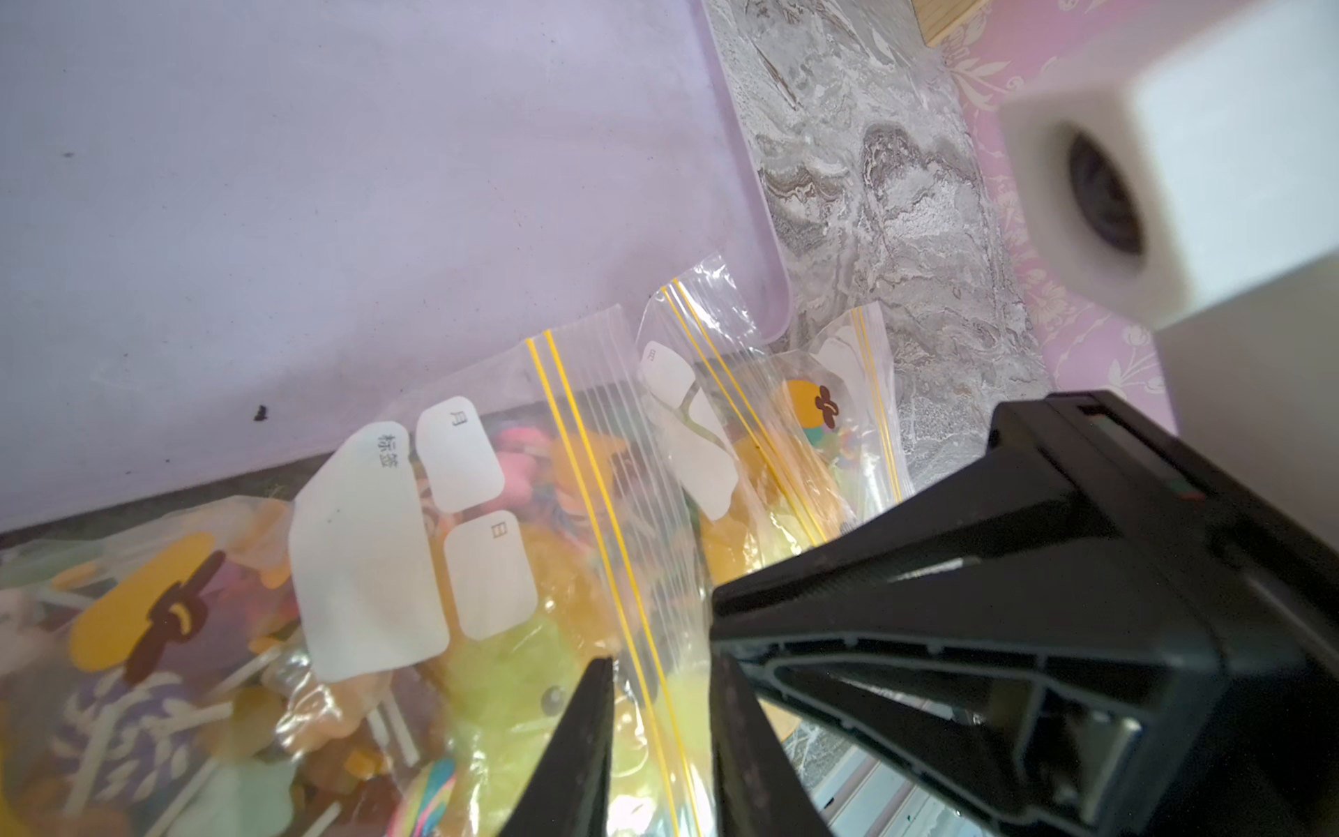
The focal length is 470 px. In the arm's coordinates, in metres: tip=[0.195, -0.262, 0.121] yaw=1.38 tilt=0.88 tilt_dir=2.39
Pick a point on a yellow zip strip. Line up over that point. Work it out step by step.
Yellow zip strip: at (634, 646)
Going straight down, the gripper lands at: (515, 609)
Gap right in the image ≈ 0.012 m
Gap up in the image ≈ -0.002 m
Image right, in the arm's axes = (cos(yaw), sin(yaw)) = (cos(1.38), sin(1.38)) = (0.190, 0.982)
Image up, in the arm's axes = (-sin(yaw), cos(yaw)) = (-0.982, 0.190)
Move = gap right × image right + gap up × image up = 0.012 × (0.190, 0.982) + (-0.002) × (-0.982, 0.190) = (0.004, 0.011) m
Goal = tip + move = (0.195, -0.262) + (0.004, 0.011) = (0.199, -0.251) m
Length of the move = √(0.004² + 0.011²) = 0.012 m
Lined up before the move (within 0.02 m)? 0.012 < 0.02, so yes
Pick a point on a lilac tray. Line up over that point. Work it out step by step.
Lilac tray: at (314, 196)
Going straight down, the gripper lands at: (515, 609)
Gap right in the image ≈ -0.083 m
Gap up in the image ≈ 0.138 m
Image right, in the arm's axes = (cos(yaw), sin(yaw)) = (cos(1.38), sin(1.38)) = (0.190, 0.982)
Image up, in the arm's axes = (-sin(yaw), cos(yaw)) = (-0.982, 0.190)
Move = gap right × image right + gap up × image up = -0.083 × (0.190, 0.982) + 0.138 × (-0.982, 0.190) = (-0.151, -0.055) m
Goal = tip + move = (0.195, -0.262) + (-0.151, -0.055) = (0.044, -0.317) m
Length of the move = √((-0.151)² + (-0.055)²) = 0.161 m
Lined up before the move (within 0.02 m)? 0.161 ≥ 0.02, so no
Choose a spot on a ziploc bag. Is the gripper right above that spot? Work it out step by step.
Ziploc bag: at (490, 542)
Going straight down, the gripper lands at: (515, 609)
Gap right in the image ≈ -0.027 m
Gap up in the image ≈ 0.024 m
Image right, in the arm's axes = (cos(yaw), sin(yaw)) = (cos(1.38), sin(1.38)) = (0.190, 0.982)
Image up, in the arm's axes = (-sin(yaw), cos(yaw)) = (-0.982, 0.190)
Move = gap right × image right + gap up × image up = -0.027 × (0.190, 0.982) + 0.024 × (-0.982, 0.190) = (-0.029, -0.022) m
Goal = tip + move = (0.195, -0.262) + (-0.029, -0.022) = (0.166, -0.284) m
Length of the move = √((-0.029)² + (-0.022)²) = 0.036 m
Lined up (within 0.02 m)? 0.036 ≥ 0.02, so no
